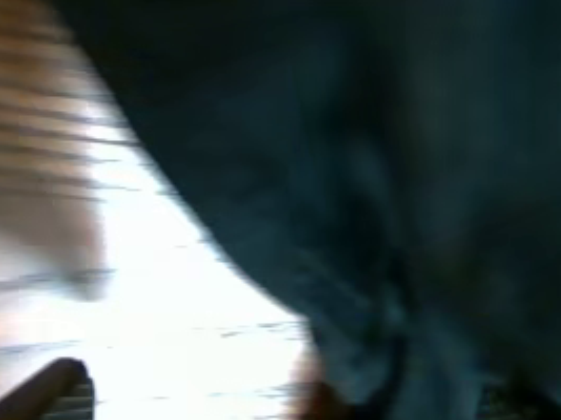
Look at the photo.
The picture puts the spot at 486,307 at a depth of 5 inches.
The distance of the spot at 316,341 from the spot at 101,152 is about 2 inches.
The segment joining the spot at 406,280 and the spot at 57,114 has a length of 2 inches.
